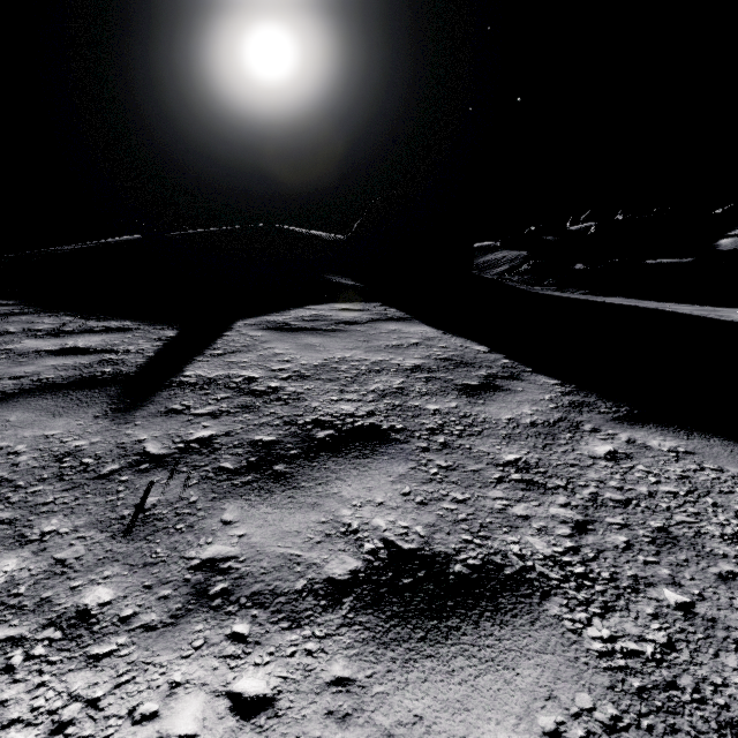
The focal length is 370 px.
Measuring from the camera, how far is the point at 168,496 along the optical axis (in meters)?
1.66

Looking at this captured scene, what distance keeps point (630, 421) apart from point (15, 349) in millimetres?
5555

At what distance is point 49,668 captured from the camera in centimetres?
98

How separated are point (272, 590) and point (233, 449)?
973 millimetres

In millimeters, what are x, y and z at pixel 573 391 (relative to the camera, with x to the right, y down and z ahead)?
(1679, 184, 3027)

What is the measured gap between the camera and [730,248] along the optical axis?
138ft

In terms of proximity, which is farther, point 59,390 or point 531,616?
point 59,390

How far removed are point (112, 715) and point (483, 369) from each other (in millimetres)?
3257

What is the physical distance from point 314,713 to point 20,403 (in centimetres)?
292

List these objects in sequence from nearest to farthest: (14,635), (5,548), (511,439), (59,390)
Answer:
1. (14,635)
2. (5,548)
3. (511,439)
4. (59,390)

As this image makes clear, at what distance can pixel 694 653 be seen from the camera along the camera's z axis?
3.38 feet

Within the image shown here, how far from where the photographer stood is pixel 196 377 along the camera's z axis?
3102mm

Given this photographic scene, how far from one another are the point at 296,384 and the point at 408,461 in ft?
4.48

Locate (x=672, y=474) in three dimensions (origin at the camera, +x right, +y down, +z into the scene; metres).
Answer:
(1.55, 0.54, 1.89)

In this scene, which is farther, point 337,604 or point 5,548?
point 5,548

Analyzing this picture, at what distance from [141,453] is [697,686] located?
7.67 ft

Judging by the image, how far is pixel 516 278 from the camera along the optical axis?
5091 cm

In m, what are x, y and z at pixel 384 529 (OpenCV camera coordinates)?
(0.06, 0.65, 1.49)

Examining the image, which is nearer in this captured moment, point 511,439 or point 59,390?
point 511,439

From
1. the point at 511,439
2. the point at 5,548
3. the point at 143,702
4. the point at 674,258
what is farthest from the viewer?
the point at 674,258

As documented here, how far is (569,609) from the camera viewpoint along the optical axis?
3.82 feet

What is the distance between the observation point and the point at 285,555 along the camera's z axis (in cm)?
136

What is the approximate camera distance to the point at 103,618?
44.8 inches
